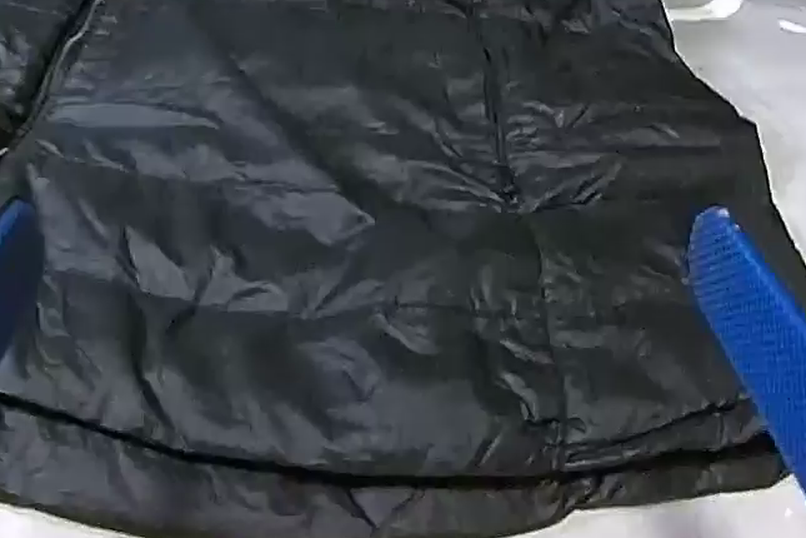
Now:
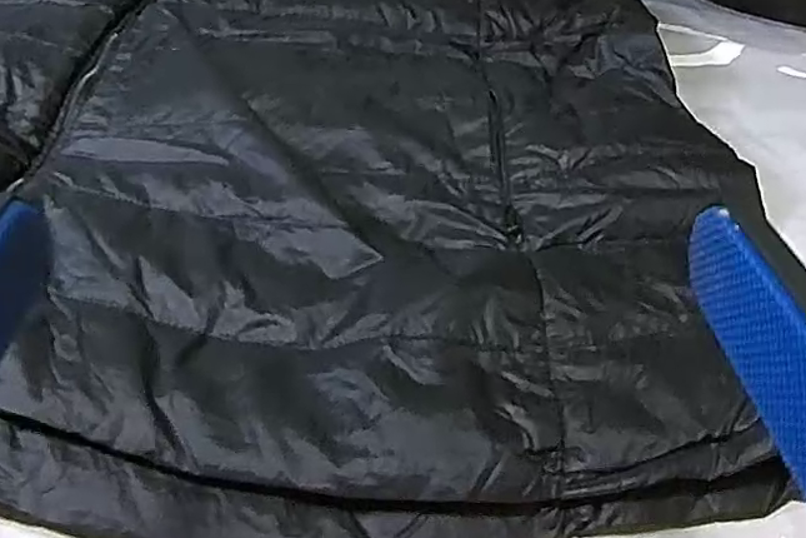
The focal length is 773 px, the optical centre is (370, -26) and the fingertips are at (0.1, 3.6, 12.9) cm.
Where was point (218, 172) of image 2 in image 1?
[206, 135]
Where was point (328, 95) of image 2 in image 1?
[319, 54]
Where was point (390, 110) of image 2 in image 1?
[383, 69]
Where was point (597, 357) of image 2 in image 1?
[597, 323]
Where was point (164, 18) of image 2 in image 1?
out of view
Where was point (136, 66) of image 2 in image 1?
[123, 30]
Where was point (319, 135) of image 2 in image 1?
[310, 96]
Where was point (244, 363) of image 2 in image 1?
[234, 334]
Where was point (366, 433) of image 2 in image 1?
[361, 406]
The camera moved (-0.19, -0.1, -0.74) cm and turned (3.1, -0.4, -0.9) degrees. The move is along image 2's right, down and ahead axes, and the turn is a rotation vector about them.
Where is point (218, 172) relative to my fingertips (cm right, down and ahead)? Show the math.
In image 1: (206, 135)
Lens distortion: small
Without the rotation = (206, 135) rotated by (-3.1, 0.4, 0.9) degrees = (207, 176)
Parallax in x = 207 - 218 = -11 px
Pixels from centre = 207 - 370 = -163 px
Depth = (focal length * move right - pixels from centre * move ahead) / parallax = (773 * (-0.19) - (-163) * (-0.74)) / (-11) = (-146.87 - 120.62) / (-11) = -267.49 / (-11) = 24.3 cm
Right of the camera: about -5.0 cm
Down from the camera: about 6.5 cm
Offset = (right, down, depth) - fingertips = (-5.0, 6.5, 24.3) - (0.1, 3.6, 12.9) = (-5.1, 2.9, 11.4) cm
Between the fingers? no
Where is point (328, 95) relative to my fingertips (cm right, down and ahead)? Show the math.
In image 1: (319, 54)
Lens distortion: small
Without the rotation = (319, 54) rotated by (-3.1, 0.4, 0.9) degrees = (322, 96)
Parallax in x = 322 - 328 = -6 px, too small to triangulate
Depth by eye: about 30.2 cm
Right of the camera = (x - centre x) * depth / focal length = (328 - 370) * 30.2 / 773 = -1.6 cm
Down from the camera = (y - centre y) * depth / focal length = (95 - (-26)) * 30.2 / 773 = 4.7 cm
Offset = (right, down, depth) - fingertips = (-1.6, 4.7, 30.2) - (0.1, 3.6, 12.9) = (-1.7, 1.1, 17.3) cm
Between the fingers? no
